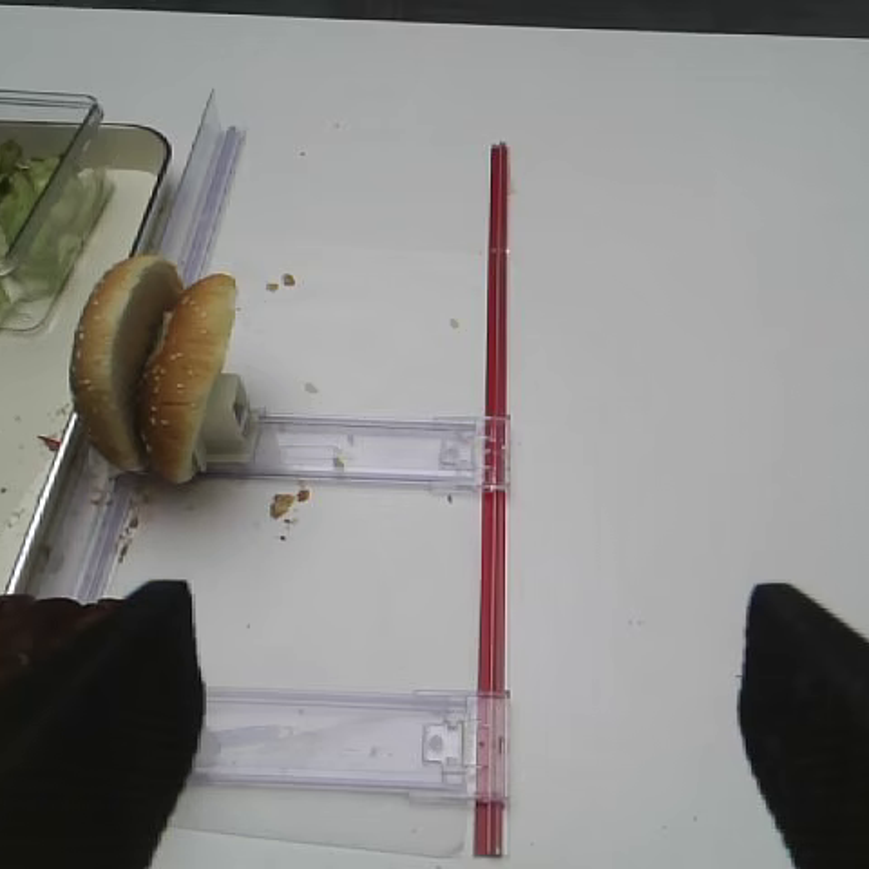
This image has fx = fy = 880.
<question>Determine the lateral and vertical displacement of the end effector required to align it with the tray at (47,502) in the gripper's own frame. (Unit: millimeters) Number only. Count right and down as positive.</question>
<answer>(-175, 99)</answer>
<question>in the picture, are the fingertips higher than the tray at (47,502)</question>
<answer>no</answer>
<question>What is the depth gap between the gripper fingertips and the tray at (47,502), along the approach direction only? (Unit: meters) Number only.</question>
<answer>0.233</answer>
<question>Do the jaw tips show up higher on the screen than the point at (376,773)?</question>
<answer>yes</answer>
